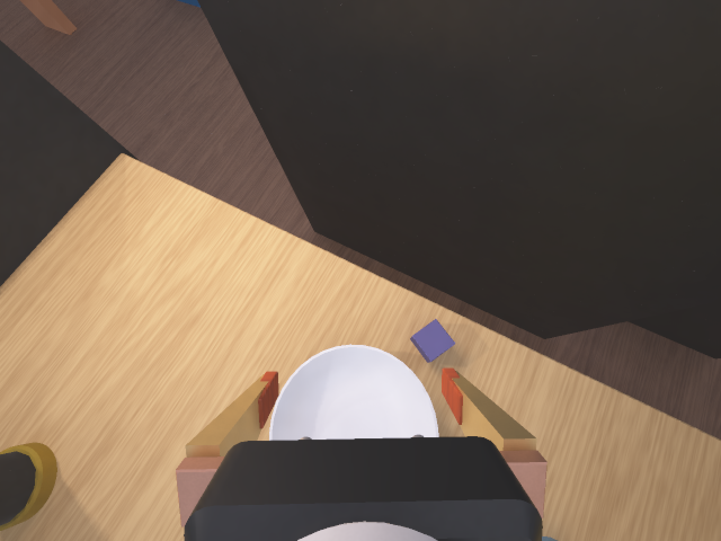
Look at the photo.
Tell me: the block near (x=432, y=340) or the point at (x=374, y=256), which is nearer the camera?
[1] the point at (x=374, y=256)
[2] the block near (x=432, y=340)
2
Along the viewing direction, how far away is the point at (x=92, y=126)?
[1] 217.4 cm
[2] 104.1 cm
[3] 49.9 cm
3
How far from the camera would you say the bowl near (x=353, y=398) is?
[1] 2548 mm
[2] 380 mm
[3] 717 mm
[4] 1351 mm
2
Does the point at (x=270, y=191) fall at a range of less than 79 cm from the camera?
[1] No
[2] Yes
1
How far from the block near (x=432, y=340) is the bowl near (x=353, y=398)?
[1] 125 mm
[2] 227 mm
1
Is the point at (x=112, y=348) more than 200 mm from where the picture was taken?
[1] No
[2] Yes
2
